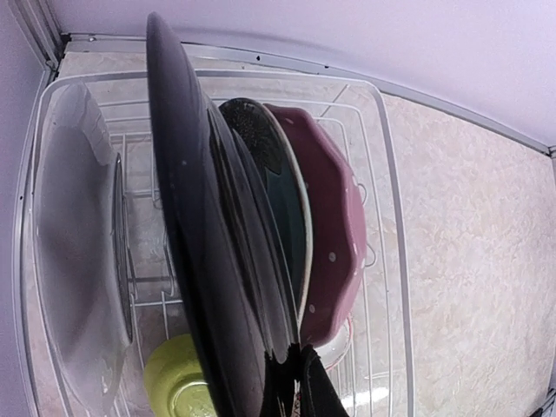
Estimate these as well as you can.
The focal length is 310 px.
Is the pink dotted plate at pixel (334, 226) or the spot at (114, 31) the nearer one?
the pink dotted plate at pixel (334, 226)
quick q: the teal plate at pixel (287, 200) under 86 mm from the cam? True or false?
false
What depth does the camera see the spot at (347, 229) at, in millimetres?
159 mm
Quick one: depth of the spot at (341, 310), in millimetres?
169 mm
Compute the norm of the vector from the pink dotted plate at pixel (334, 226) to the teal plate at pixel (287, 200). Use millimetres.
30 mm
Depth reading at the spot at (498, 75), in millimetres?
385 mm
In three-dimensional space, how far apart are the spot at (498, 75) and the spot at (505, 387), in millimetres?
615 mm
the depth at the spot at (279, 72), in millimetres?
377 mm
